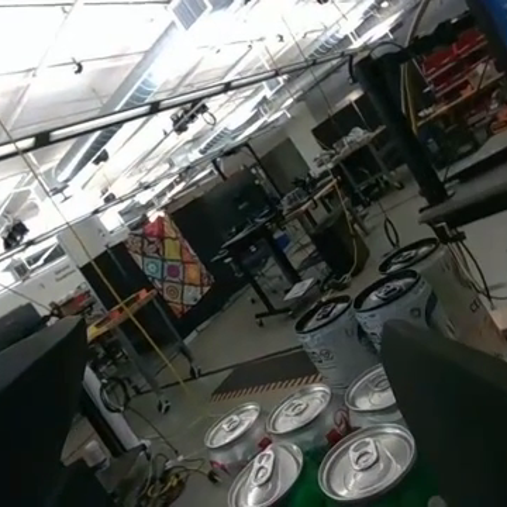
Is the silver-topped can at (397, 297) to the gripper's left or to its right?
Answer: right
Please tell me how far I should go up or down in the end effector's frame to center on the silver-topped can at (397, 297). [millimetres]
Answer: down by 77 millimeters
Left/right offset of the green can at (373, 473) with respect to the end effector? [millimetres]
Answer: right by 75 millimeters
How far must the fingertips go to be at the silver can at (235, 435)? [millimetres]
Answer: 269 millimeters
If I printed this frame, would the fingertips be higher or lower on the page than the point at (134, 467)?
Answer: higher
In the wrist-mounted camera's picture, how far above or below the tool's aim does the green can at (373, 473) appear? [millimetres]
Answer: down by 115 millimeters
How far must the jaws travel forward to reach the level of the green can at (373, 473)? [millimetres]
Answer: 71 millimeters
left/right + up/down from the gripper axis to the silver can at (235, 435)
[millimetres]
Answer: right by 21 millimeters, down by 193 millimeters
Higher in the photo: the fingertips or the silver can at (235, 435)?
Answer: the fingertips
